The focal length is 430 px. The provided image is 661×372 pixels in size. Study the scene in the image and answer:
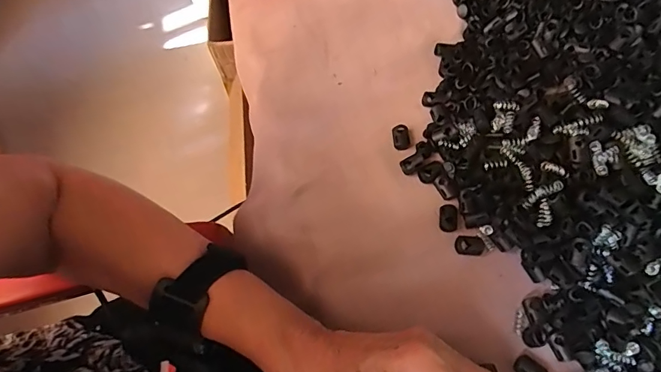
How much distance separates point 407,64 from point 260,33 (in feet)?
0.46

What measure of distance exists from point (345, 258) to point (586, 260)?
166 millimetres

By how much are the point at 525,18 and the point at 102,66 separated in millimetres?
1092

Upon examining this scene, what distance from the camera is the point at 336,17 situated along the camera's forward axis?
39.8 cm

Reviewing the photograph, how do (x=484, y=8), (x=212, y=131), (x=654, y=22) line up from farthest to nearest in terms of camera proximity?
(x=212, y=131)
(x=484, y=8)
(x=654, y=22)

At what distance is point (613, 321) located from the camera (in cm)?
29.0

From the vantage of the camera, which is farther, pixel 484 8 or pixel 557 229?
pixel 484 8

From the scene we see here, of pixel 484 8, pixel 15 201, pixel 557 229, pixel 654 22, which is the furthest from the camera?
pixel 484 8

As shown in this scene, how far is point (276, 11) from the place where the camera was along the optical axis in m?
0.40

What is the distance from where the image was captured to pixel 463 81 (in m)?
0.37

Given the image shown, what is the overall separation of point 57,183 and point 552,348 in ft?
1.17

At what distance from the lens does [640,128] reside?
0.31 metres

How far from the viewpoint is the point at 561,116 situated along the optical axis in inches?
12.74

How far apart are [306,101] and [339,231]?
12.5cm

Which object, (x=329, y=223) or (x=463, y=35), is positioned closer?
(x=329, y=223)

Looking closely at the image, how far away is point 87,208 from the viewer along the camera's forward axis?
0.946 feet

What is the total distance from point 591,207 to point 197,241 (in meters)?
0.27

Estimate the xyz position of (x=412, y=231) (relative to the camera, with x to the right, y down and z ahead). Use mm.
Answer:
(63, 35, 332)

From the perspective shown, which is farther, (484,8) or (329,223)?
(484,8)

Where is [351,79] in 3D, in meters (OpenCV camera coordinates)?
(0.019, -0.096, 0.390)

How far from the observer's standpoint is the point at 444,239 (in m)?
0.33

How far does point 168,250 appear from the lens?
0.29 metres

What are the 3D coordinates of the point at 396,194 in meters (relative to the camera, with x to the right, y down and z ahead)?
(0.053, 0.007, 0.347)
